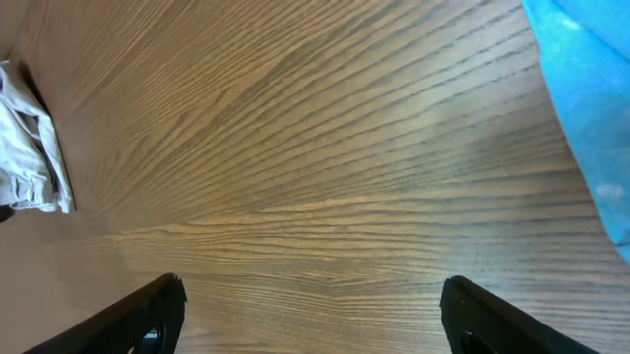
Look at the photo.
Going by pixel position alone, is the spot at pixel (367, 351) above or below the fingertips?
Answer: below
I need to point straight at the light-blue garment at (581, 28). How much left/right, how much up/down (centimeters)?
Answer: 12.4 to the right; 7.3 up
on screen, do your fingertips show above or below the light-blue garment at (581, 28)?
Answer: below
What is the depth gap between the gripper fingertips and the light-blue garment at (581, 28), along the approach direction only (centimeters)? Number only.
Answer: 9.0
